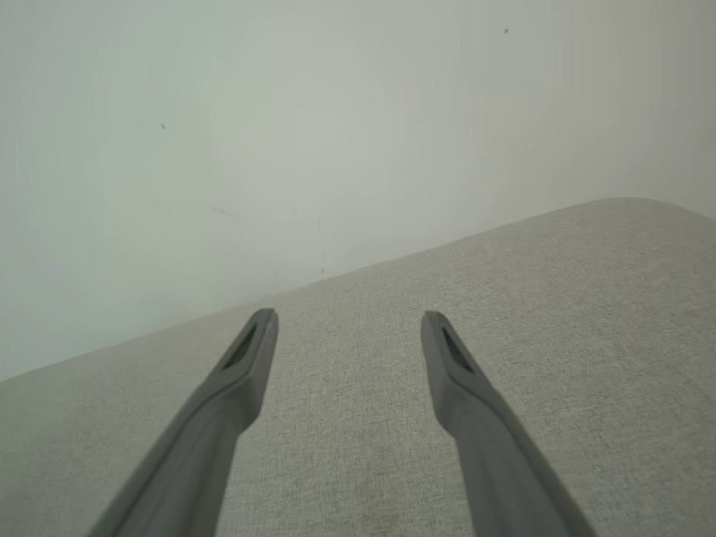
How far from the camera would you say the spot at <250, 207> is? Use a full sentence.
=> In camera coordinates, the spot at <250, 207> has a depth of 25.7 inches.
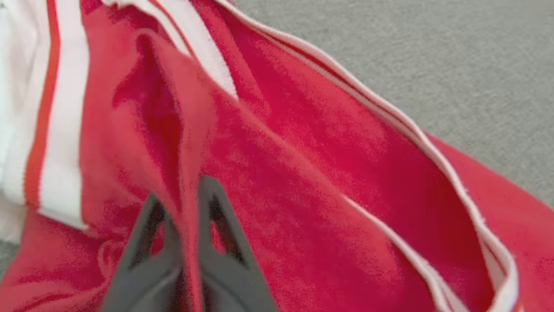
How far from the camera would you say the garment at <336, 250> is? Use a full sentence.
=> In camera coordinates, the garment at <336, 250> has a depth of 5.0 inches.
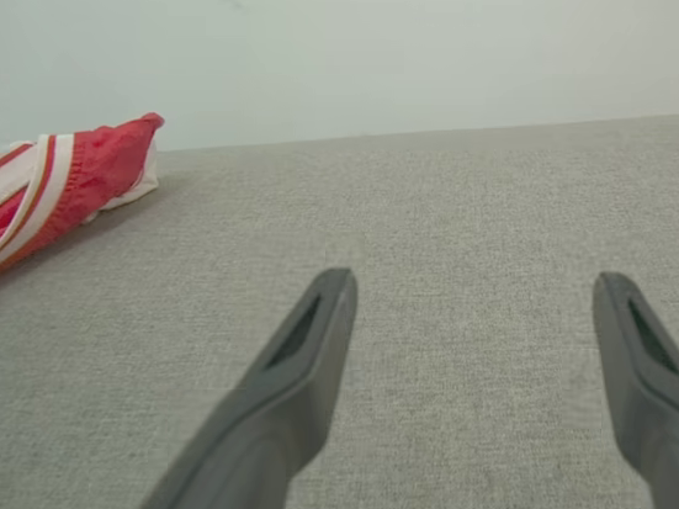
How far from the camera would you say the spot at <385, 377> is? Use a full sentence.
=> In camera coordinates, the spot at <385, 377> has a depth of 9.6 inches.
